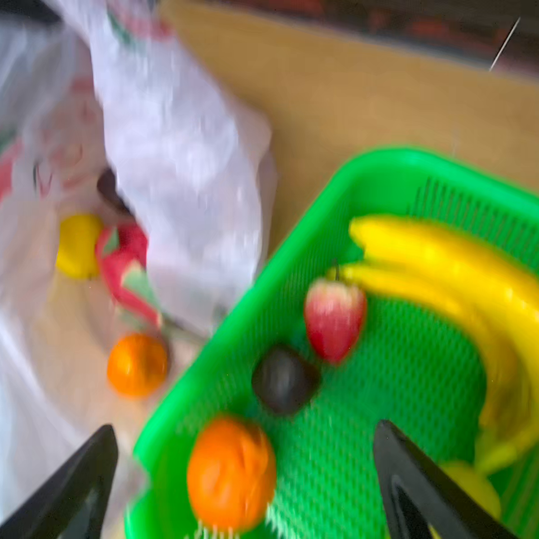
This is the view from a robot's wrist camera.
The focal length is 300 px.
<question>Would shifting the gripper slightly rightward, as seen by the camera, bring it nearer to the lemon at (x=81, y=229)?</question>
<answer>no</answer>
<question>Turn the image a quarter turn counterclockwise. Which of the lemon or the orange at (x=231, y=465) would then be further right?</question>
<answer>the orange</answer>
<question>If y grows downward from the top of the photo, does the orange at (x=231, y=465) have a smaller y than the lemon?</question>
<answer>no</answer>
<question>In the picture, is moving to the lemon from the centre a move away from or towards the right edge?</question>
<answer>away from</answer>
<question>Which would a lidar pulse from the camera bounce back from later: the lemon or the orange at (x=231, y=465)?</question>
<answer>the lemon</answer>
